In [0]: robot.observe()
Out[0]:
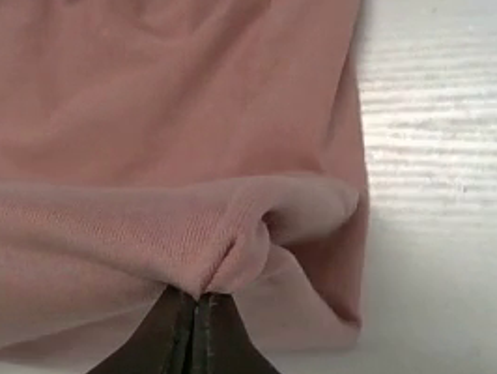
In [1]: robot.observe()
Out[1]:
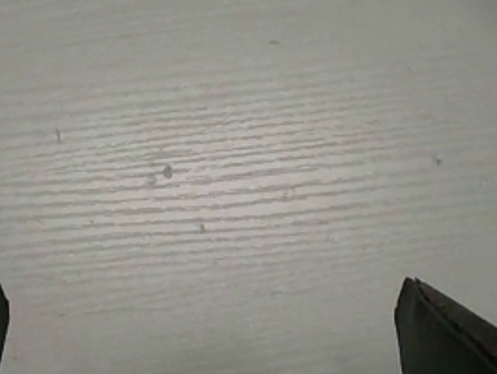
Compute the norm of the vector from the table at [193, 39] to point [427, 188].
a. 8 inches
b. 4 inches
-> b
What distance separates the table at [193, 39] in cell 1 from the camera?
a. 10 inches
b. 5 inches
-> a
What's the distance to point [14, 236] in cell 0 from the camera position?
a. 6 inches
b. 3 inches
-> a
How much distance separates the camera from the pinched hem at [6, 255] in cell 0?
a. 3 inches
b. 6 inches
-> b
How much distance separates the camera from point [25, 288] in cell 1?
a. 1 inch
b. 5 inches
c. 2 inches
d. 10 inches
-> d
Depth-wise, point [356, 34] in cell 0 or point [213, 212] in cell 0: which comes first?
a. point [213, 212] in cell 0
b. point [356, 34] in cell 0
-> a
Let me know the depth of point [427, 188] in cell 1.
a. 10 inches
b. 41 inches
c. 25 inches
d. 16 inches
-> a
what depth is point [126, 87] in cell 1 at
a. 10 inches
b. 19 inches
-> a
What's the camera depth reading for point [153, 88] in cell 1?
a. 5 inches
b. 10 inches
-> b
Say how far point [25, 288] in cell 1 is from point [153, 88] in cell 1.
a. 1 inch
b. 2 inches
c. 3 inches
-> c
